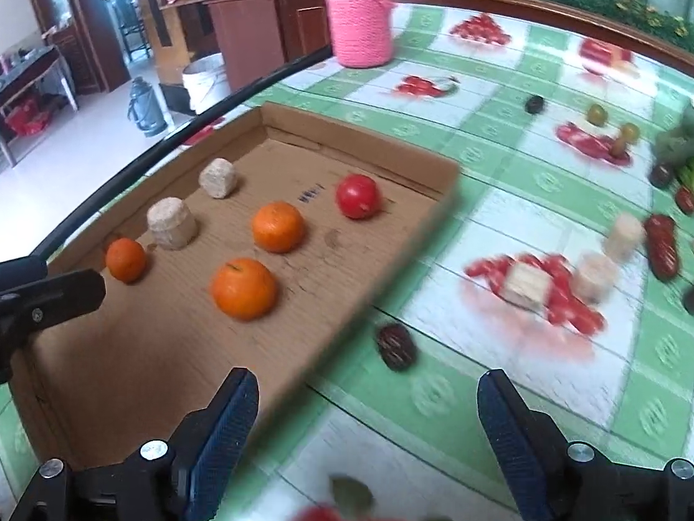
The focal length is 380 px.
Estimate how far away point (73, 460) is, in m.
0.151
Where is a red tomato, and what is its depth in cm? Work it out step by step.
Location: (358, 195)
Endpoints: (358, 174), (358, 219)
Apparent size = 219 − 174 = 45 px
True size ≈ 3.0 cm
Depth = focal length × true size / apparent size = 380 × 3.0 / 45 = 25.3 cm
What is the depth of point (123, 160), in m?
1.782
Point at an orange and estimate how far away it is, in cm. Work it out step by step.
Location: (243, 288)
Endpoints: (221, 266), (267, 313)
Apparent size = √((267 − 221)² + (313 − 266)²) = 66 px
True size ≈ 3.6 cm
Depth = focal length × true size / apparent size = 380 × 3.6 / 66 = 20.7 cm
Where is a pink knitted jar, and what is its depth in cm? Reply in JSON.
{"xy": [358, 22], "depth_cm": 38.7}
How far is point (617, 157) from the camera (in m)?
0.303
